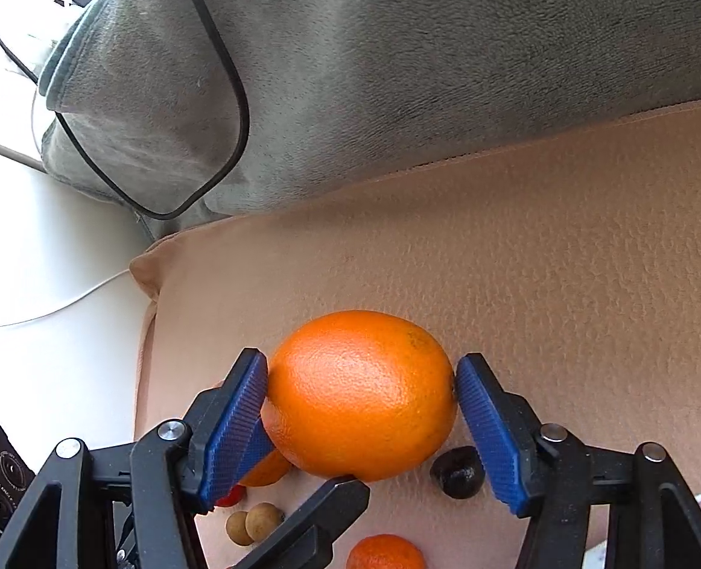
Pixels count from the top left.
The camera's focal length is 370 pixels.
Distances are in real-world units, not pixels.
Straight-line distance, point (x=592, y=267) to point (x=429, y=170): 0.101 m.
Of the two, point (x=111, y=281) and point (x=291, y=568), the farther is point (x=111, y=281).
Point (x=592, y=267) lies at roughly 0.133 m from the camera.
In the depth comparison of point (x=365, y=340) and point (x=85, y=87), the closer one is point (x=365, y=340).
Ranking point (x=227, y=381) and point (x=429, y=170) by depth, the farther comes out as point (x=429, y=170).
